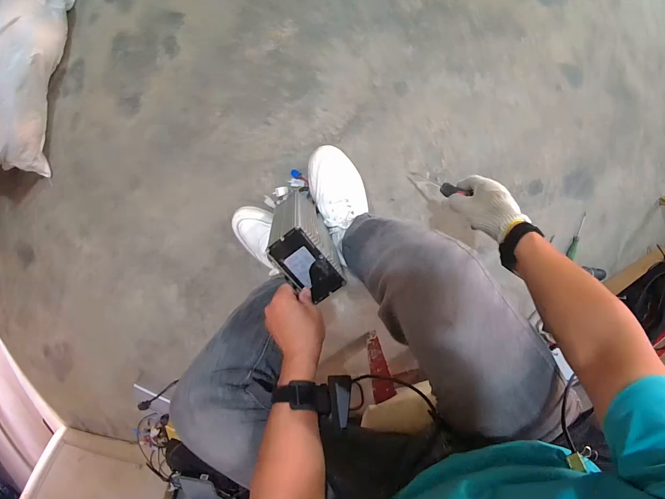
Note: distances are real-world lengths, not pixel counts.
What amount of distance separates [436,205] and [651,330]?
2.595 feet

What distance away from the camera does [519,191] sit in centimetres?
69.6

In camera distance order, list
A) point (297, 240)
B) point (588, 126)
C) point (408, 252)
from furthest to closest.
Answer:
point (588, 126), point (297, 240), point (408, 252)

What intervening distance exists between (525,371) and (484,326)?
0.076m

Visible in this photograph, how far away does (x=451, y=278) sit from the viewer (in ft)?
0.899

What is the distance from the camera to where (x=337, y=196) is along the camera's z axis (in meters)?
0.647

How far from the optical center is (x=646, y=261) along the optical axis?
2.182ft

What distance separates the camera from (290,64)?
0.611 m

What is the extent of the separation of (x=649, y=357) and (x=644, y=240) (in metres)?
0.809

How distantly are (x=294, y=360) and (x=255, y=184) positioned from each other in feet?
1.361

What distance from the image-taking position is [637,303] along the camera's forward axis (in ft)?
2.238

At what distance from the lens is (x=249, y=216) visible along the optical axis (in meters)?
0.695

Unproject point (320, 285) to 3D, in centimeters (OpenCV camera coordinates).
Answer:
(-1.8, 5.4, 51.1)

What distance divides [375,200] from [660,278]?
856 mm

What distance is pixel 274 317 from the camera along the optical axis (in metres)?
0.430

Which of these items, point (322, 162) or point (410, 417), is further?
point (322, 162)

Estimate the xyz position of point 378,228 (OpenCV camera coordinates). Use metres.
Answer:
(0.064, -0.029, 0.475)

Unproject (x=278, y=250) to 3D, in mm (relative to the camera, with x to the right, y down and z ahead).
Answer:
(-77, 3, 482)

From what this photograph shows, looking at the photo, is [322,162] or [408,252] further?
[322,162]

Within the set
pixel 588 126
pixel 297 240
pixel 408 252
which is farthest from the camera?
pixel 588 126

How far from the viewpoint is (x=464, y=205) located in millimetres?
499

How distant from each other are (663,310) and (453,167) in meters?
0.793
